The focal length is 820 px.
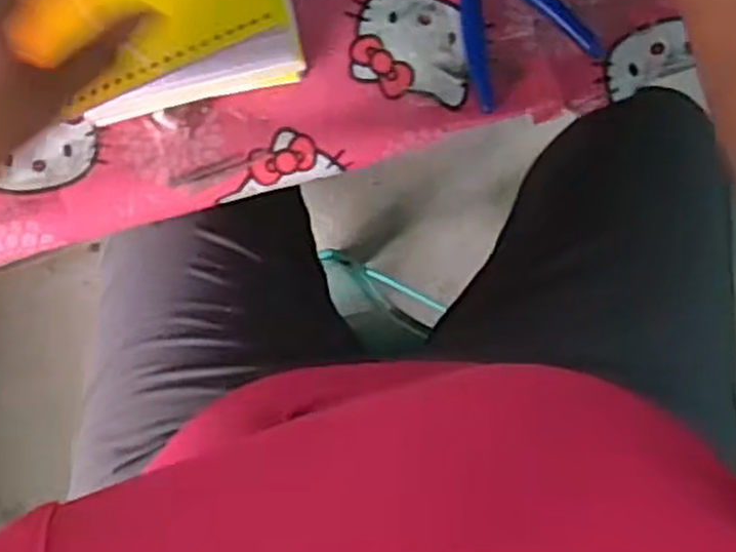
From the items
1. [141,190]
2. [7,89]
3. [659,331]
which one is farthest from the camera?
[659,331]

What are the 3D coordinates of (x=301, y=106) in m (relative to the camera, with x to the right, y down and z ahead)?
(-0.042, -0.107, 0.505)

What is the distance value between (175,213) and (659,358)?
329 mm

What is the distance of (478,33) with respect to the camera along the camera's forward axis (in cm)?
50.8

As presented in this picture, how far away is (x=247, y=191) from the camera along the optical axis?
51.5 cm

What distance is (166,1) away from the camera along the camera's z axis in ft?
1.227

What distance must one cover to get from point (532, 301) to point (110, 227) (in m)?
0.286

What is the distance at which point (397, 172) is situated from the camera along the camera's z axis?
1.193 metres

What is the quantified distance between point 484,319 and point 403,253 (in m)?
0.630

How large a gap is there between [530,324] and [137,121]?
0.293 meters

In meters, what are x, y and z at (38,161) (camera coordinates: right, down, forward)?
(-0.207, -0.072, 0.499)

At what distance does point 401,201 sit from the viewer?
1.205m

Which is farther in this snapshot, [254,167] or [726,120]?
[254,167]

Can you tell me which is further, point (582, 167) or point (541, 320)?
point (582, 167)

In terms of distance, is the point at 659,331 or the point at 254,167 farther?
the point at 659,331

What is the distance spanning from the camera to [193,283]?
52.7 cm

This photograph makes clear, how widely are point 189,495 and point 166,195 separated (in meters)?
0.253

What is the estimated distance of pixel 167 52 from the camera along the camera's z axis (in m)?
0.373

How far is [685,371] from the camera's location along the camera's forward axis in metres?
0.551

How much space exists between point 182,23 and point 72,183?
16.7 cm

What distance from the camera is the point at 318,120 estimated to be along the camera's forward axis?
506mm

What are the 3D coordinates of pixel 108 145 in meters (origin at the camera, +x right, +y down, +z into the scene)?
(-0.164, -0.083, 0.502)

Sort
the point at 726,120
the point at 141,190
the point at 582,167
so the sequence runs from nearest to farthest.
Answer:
the point at 726,120
the point at 141,190
the point at 582,167
